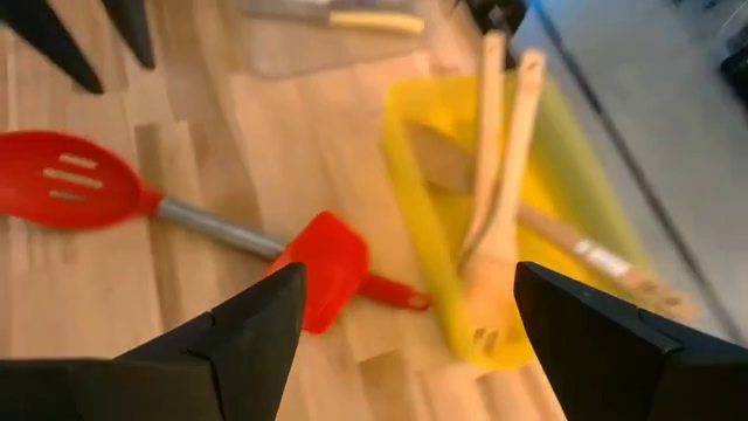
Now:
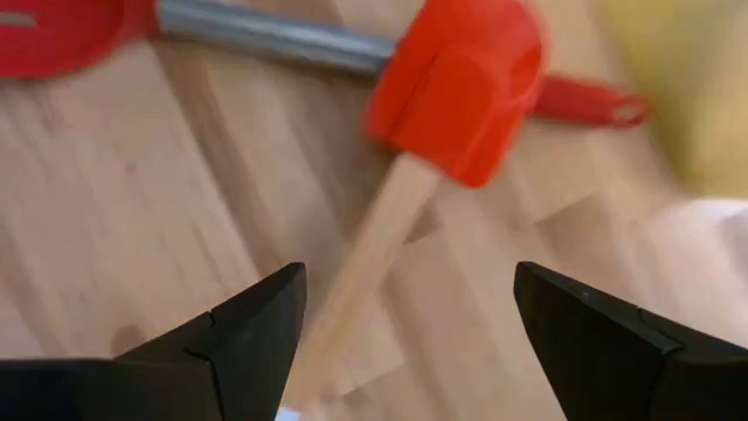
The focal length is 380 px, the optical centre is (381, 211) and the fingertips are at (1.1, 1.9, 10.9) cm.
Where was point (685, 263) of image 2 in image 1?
[453, 404]
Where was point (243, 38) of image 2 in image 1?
[203, 228]
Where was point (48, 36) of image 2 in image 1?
[90, 210]
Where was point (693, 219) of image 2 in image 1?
[459, 375]
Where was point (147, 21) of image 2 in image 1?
[151, 210]
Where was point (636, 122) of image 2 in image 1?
[423, 309]
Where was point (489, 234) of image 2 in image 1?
[326, 366]
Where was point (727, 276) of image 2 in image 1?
[480, 417]
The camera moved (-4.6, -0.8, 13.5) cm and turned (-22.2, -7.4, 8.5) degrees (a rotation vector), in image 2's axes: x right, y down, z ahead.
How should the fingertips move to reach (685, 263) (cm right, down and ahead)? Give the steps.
Match in image 1: (453, 404)
Lens distortion: small
Without the rotation = (453, 404) rotated by (22.2, 7.4, -8.5) degrees = (511, 231)
Parallax in x = 511 − 685 = -174 px
Pixels from centre = 511 − 381 = 130 px
Depth = (focal length × move right − pixels from centre × move ahead) ÷ parallax = (380 × (-4.6) − 130 × 13.5) ÷ (-174) = (-1748 − 1755) ÷ (-174) = -3503 ÷ (-174) = 20.1 cm
Right of the camera ≈ 16.3 cm
Down from the camera ≈ 2.8 cm
From the fingertips = (right, down, depth) − fingertips = (16.3, 2.8, 20.1) − (1.1, 1.9, 10.9) = (15.2, 0.9, 9.2) cm
Would closing now pinch that exact spot? no
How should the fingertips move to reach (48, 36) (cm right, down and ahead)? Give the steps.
Match in image 1: (90, 210)
Lens distortion: small
Without the rotation = (90, 210) rotated by (22.2, 7.4, -8.5) degrees = (140, 102)
Parallax in x = 140 − 48 = 92 px
Pixels from centre = 140 − 381 = -241 px
Depth = (focal length × move right − pixels from centre × move ahead) ÷ parallax = (380 × (-4.6) − (-241) × 13.5) ÷ 92 = (-1748 − (-3253.5)) ÷ 92 = 1505.5 ÷ 92 = 16.4 cm
Right of the camera ≈ -14.6 cm
Down from the camera ≈ -7.6 cm
From the fingertips = (right, down, depth) − fingertips = (-14.6, -7.6, 16.4) − (1.1, 1.9, 10.9) = (-15.7, -9.5, 5.5) cm
Would closing now pinch that exact spot? no
